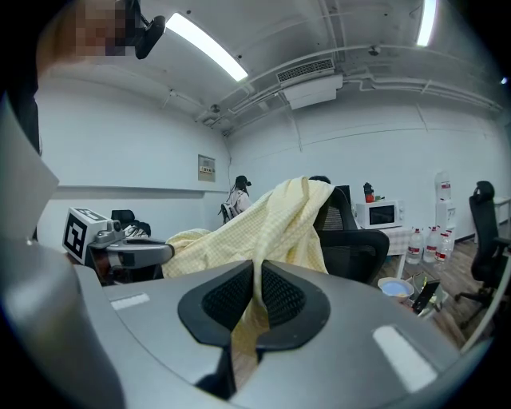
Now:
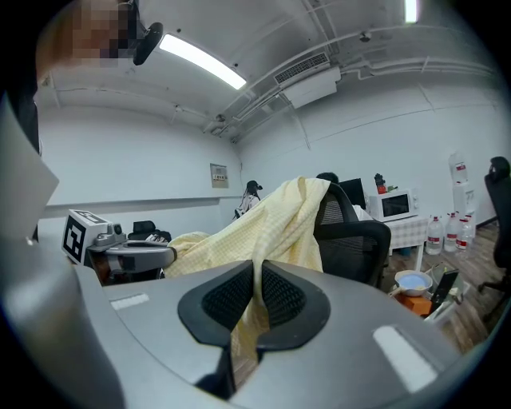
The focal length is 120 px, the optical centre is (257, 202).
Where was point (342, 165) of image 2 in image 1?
[334, 171]
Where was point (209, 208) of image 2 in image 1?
[193, 202]
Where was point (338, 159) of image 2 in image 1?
[328, 164]
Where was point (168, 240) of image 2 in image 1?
[148, 232]
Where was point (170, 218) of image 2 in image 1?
[151, 209]
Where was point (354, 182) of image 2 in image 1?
[343, 188]
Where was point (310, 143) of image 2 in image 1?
[302, 145]
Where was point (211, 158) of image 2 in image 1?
[199, 149]
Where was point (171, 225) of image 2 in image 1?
[151, 217]
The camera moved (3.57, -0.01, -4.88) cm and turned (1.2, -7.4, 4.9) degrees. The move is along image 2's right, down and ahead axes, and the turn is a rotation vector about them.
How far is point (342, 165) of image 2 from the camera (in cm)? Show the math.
Same point in image 1: (334, 171)
Lens distortion: too large to triangulate
Depth by eye ~ 174.7 cm
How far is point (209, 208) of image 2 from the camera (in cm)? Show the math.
Same point in image 1: (193, 202)
Lens distortion: small
Corrected for the turn = (193, 202) rotated by (-1.2, 7.4, -4.9) degrees = (212, 209)
Parallax in x = 212 - 209 = 3 px, too small to triangulate
Depth by eye ~ 245.4 cm
